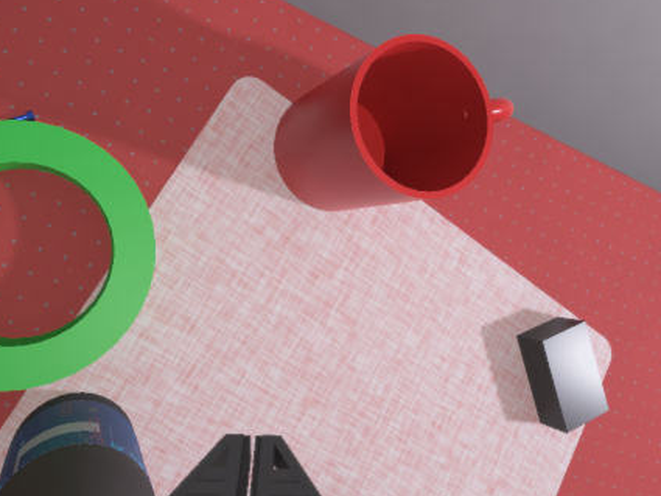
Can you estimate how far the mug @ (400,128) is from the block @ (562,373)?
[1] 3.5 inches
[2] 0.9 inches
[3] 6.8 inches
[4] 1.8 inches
3

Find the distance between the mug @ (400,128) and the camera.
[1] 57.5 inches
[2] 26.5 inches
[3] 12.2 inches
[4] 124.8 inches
3

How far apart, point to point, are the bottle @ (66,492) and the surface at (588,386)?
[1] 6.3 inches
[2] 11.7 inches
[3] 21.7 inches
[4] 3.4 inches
2

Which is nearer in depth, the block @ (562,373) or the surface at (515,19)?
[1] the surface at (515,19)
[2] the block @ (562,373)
2

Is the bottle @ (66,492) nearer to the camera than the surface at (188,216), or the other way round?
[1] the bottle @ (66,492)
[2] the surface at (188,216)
1

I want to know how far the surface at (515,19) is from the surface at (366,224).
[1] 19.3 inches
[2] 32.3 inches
1

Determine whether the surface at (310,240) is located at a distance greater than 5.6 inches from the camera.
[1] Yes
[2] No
1

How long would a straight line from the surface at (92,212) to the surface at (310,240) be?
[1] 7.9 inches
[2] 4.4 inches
2

